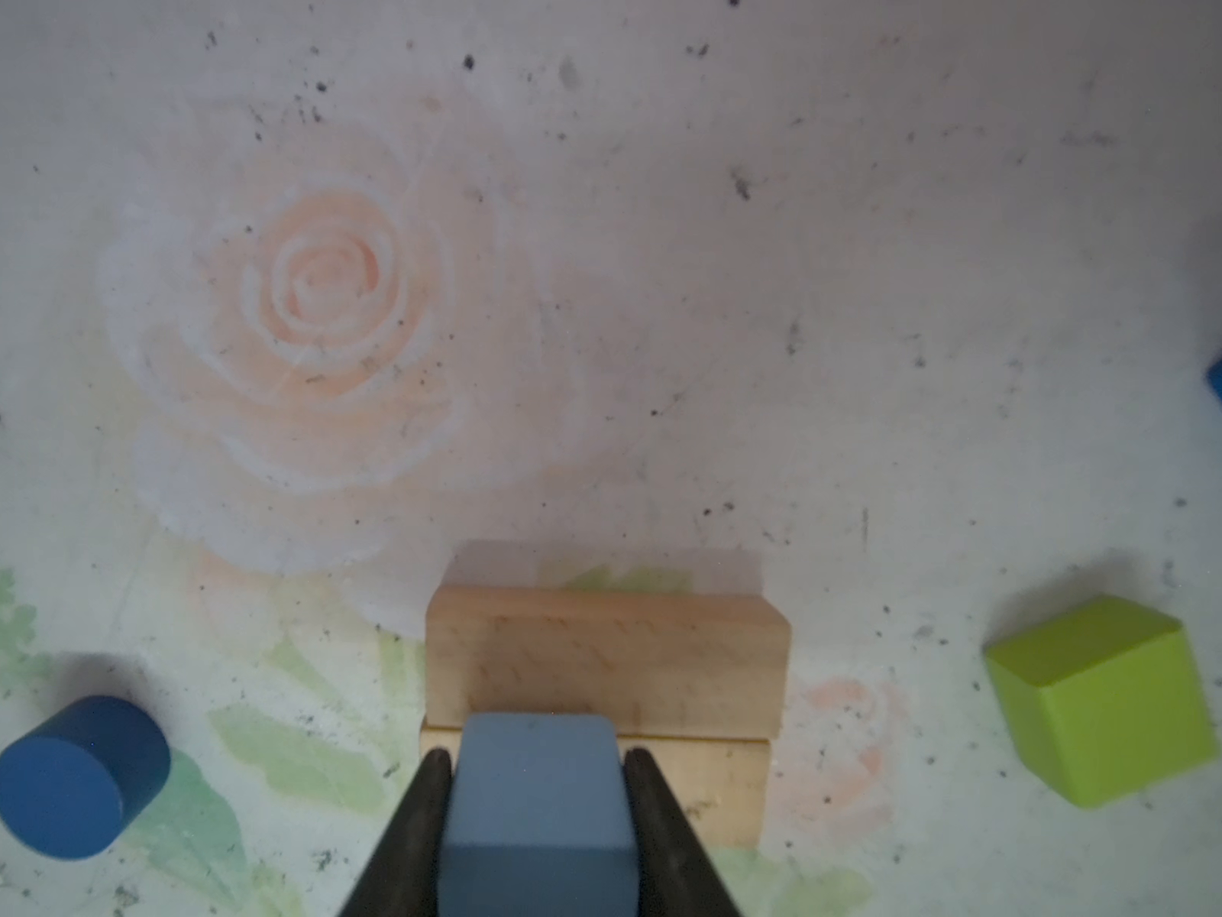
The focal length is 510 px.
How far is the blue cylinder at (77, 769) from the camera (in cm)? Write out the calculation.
Actual size ~ 2.9 cm
Endpoints: (45, 721), (120, 833)
Size in pixels = sqrt((120 - 45)**2 + (833 - 721)**2) = 135 px
Depth = focal length * actual size / size in pixels = 510 * 2.9 / 135 = 11.0 cm
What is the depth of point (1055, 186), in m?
0.10
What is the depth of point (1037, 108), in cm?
10.0
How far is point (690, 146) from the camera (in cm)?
10.2
